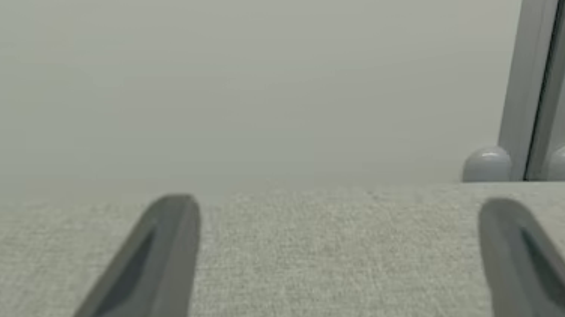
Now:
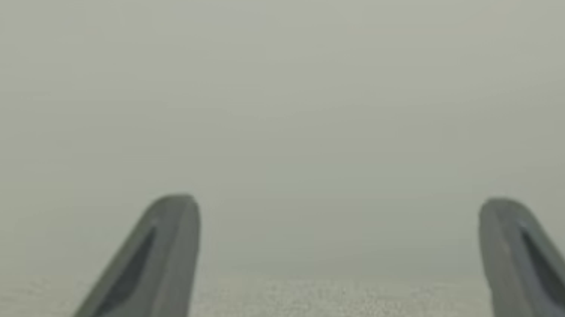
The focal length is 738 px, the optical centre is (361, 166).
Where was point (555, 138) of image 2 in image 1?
[432, 29]
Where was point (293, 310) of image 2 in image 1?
[53, 230]
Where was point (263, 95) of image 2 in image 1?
out of view
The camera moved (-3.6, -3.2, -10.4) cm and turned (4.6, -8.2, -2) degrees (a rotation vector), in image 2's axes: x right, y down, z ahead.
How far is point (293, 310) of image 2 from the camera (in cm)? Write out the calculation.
Same point in image 1: (53, 230)
Lens distortion: small
Corrected for the turn = (53, 230) rotated by (-4.6, 8.2, 2) degrees = (166, 277)
Parallax in x = 166 − 293 = -127 px
Pixels from centre = 166 − 361 = -195 px
Depth = (focal length × move right − pixels from centre × move ahead) ÷ parallax = (738 × (-3.6) − (-195) × (-10.4)) ÷ (-127) = (-2656.8 − 2028) ÷ (-127) = -4684.8 ÷ (-127) = 36.9 cm
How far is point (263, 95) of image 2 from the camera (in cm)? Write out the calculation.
Same point in image 1: out of view, so can't triangulate
Depth by eye ≈ 64.3 cm
